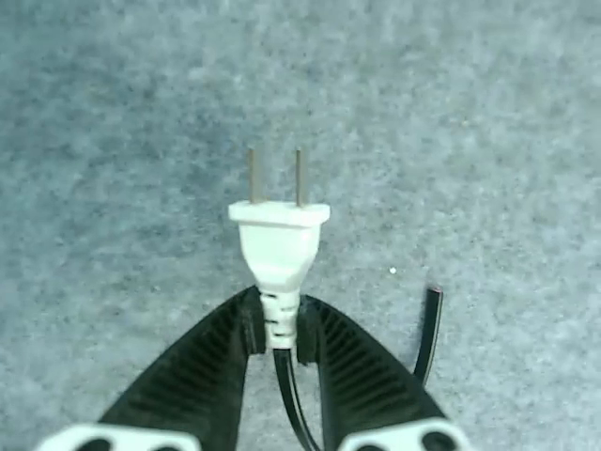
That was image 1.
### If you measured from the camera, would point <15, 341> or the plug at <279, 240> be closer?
plug at <279, 240>

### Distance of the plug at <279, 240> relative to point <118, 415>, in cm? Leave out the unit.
5.0

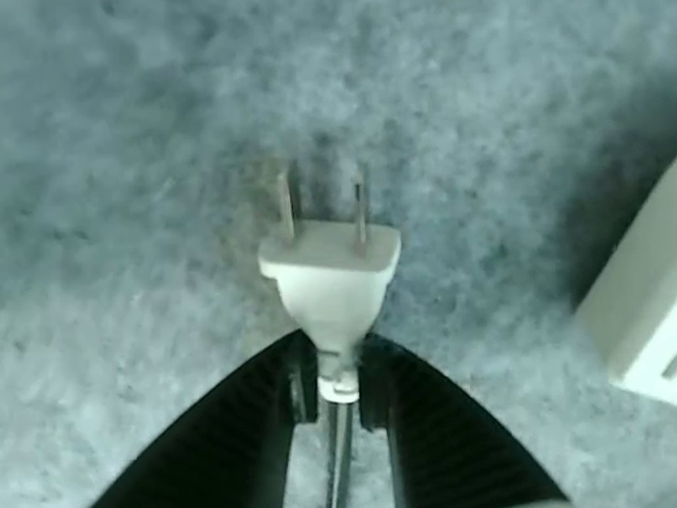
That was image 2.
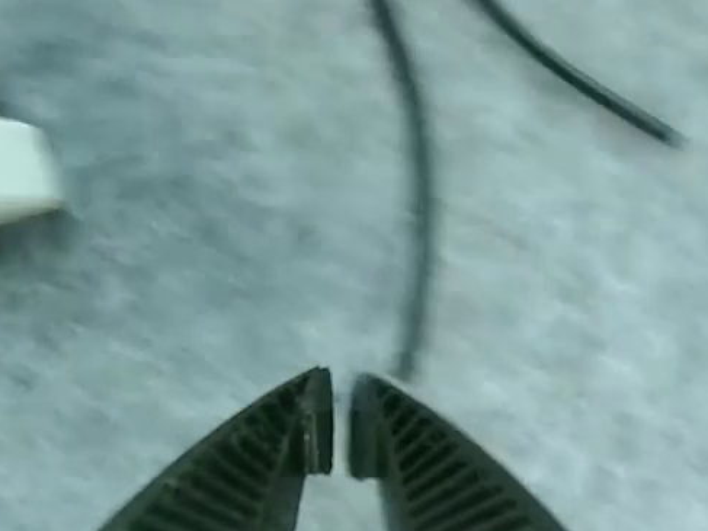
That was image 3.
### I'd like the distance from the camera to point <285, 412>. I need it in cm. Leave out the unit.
11.6

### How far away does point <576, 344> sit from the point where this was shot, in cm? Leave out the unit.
15.2

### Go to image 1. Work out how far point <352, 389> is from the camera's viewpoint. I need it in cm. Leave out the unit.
8.9

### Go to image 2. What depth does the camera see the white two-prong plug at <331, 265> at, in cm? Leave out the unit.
10.2

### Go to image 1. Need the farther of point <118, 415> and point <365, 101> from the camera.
point <365, 101>

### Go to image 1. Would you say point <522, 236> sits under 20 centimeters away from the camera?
yes

